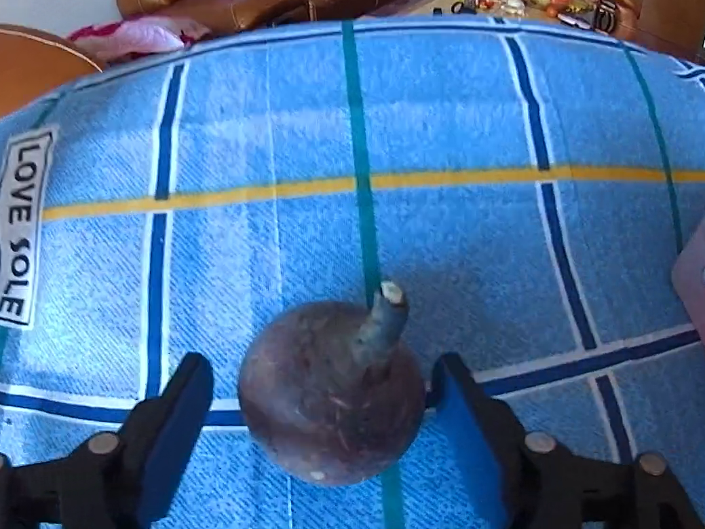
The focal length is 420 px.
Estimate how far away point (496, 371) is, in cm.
12.4
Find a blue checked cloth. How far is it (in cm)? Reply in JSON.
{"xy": [146, 214], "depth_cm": 15.2}
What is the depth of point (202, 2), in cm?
159.0
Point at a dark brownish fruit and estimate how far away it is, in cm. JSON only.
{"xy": [330, 383], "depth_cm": 8.7}
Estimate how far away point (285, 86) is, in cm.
16.4
